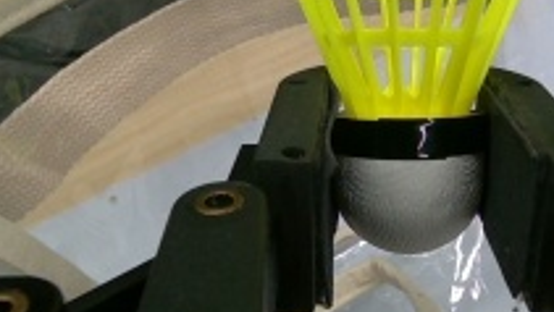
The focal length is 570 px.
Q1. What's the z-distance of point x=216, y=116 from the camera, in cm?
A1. 37.4 cm.

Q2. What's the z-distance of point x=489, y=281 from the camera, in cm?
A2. 27.3 cm.

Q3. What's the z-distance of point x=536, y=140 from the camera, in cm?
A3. 7.6 cm.

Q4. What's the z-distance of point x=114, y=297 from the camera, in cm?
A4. 7.5 cm.

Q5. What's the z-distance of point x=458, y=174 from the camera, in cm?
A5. 9.1 cm.

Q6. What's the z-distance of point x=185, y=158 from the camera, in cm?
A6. 35.6 cm.

